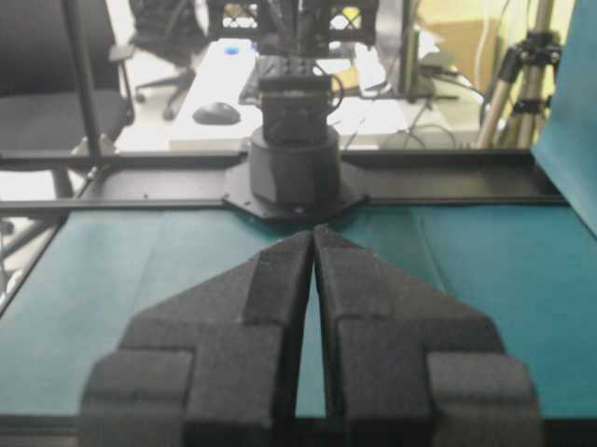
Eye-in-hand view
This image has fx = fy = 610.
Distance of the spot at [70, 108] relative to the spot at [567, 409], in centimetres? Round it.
166 centimetres
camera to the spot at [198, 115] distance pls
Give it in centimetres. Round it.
117 centimetres
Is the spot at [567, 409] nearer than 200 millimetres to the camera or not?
no
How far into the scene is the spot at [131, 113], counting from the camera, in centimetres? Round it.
176 centimetres
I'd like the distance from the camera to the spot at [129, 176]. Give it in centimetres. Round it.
88 centimetres
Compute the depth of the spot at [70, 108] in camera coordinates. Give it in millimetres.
1802 millimetres
